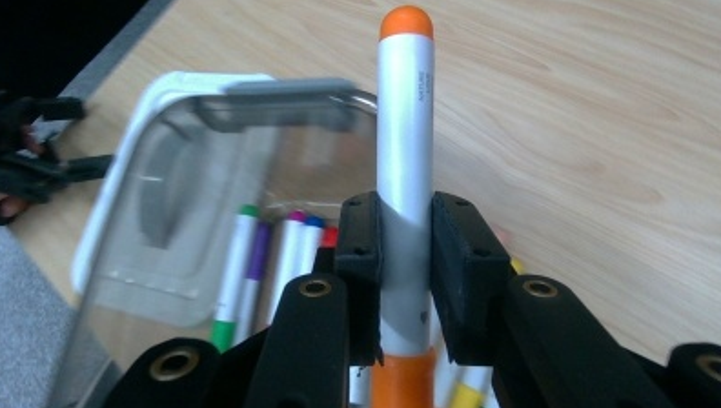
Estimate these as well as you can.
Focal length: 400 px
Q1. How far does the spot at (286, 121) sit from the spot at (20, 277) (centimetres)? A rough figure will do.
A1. approximately 141 cm

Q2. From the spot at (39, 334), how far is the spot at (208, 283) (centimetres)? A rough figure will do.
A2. approximately 115 cm

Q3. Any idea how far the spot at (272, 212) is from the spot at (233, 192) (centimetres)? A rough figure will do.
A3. approximately 4 cm

